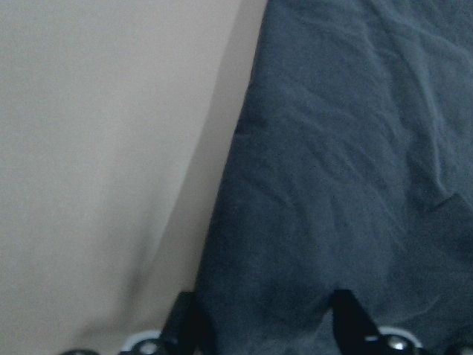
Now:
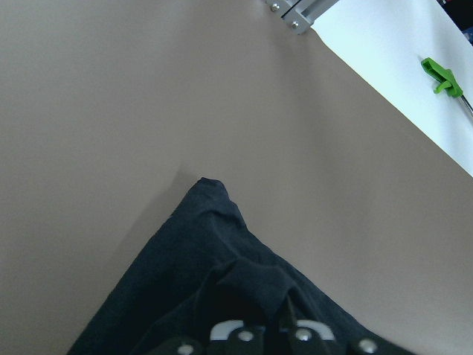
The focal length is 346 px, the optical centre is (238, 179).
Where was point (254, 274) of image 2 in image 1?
moved
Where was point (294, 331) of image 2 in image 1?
on the gripper
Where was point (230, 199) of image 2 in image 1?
out of view
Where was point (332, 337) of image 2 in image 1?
on the gripper
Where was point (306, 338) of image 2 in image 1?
on the gripper
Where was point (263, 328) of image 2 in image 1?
on the gripper
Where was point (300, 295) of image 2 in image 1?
on the gripper
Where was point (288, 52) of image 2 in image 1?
out of view
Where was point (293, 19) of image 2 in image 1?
out of view
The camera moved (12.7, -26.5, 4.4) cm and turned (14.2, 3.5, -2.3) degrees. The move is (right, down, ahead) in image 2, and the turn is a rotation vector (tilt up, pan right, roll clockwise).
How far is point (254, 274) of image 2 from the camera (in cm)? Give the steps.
In image 1: it moved, so can't triangulate
Depth by eye ≈ 14.1 cm
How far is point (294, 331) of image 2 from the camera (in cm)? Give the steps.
In image 1: it moves with the camera, so can't triangulate
Depth by eye ≈ 11.1 cm
